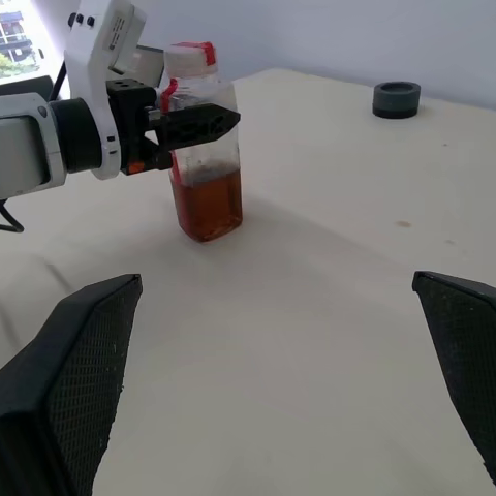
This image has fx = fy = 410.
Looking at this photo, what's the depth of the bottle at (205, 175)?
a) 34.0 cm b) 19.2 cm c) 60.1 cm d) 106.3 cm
a
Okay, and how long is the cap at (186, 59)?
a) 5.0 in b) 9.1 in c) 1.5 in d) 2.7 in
c
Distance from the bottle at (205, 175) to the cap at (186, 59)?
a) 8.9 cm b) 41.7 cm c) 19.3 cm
a
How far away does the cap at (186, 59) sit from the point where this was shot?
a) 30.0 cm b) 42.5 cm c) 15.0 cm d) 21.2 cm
a
